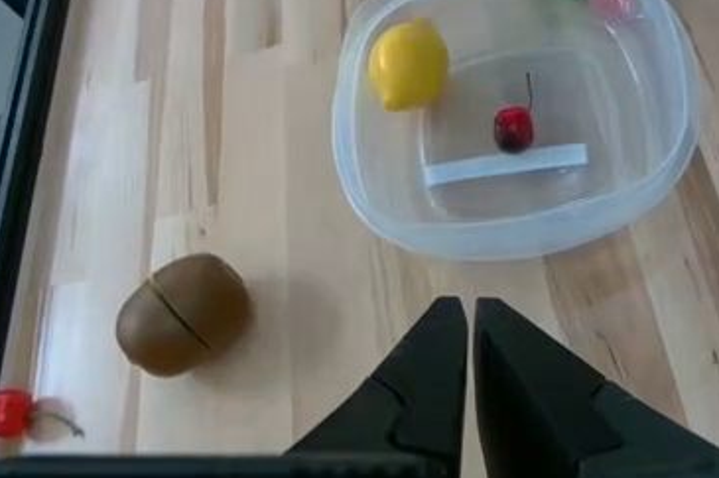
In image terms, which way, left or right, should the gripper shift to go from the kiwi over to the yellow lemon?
right

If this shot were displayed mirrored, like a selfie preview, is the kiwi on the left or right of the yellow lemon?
right

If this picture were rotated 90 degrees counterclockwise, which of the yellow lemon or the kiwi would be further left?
the yellow lemon

